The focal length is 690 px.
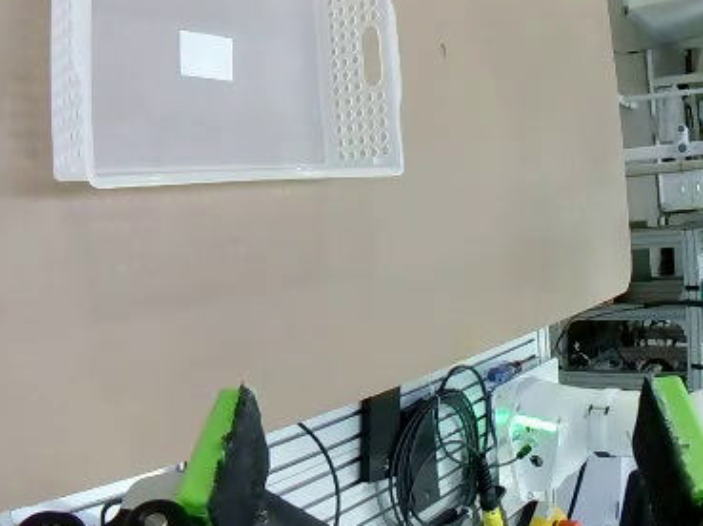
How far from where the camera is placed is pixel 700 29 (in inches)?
151.72

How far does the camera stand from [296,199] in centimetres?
58.3

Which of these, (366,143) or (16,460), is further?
(366,143)

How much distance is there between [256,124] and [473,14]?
384 mm

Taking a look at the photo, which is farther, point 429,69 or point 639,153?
point 639,153

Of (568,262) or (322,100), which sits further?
(568,262)

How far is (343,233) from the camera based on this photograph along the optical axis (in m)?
0.626

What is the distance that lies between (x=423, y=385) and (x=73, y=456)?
600mm

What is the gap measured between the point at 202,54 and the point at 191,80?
2.5 cm

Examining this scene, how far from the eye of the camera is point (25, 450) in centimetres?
40.3

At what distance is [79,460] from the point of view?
1.412 ft

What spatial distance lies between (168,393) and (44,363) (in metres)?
0.100

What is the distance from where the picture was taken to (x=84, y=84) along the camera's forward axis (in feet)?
1.194

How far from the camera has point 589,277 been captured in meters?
1.026

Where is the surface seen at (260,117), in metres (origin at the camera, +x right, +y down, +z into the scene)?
(-0.076, -0.118, 0.554)

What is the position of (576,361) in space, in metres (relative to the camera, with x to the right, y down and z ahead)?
(0.922, 0.417, 2.740)

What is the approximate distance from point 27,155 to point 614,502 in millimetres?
2237

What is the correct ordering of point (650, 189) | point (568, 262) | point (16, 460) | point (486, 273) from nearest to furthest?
point (16, 460) < point (486, 273) < point (568, 262) < point (650, 189)

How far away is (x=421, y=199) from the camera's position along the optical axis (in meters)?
0.711

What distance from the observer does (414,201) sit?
70.4 centimetres

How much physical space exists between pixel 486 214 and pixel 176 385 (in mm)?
451

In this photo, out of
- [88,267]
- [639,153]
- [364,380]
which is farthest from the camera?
[639,153]

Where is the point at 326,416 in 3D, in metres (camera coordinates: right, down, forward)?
(-0.032, 0.185, 0.819)
